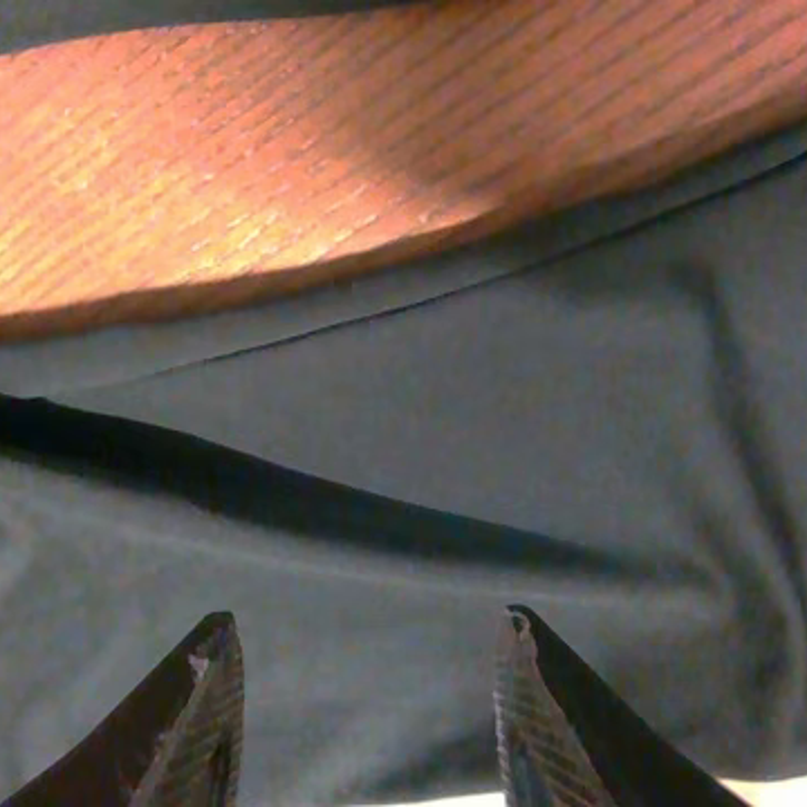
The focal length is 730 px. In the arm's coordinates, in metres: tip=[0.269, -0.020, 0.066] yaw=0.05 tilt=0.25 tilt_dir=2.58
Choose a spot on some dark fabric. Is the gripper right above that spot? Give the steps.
Dark fabric: pixel (711, 436)
Where the gripper would land: (435, 454)
Gap right in the image ≈ 0.060 m
Gap up in the image ≈ 0.009 m
Image right, in the arm's axes = (cos(yaw), sin(yaw)) = (cos(0.05), sin(0.05)) = (0.999, 0.050)
Image up, in the arm's axes = (-sin(yaw), cos(yaw)) = (-0.050, 0.999)
Move = gap right × image right + gap up × image up = 0.060 × (0.999, 0.050) + 0.009 × (-0.050, 0.999) = (0.059, 0.012) m
New position = tip + move = (0.269, -0.020) + (0.059, 0.012) = (0.328, -0.008) m
Length of the move = √(0.059² + 0.012²) = 0.060 m
Lined up (within 0.02 m)? 0.060 ≥ 0.02, so no
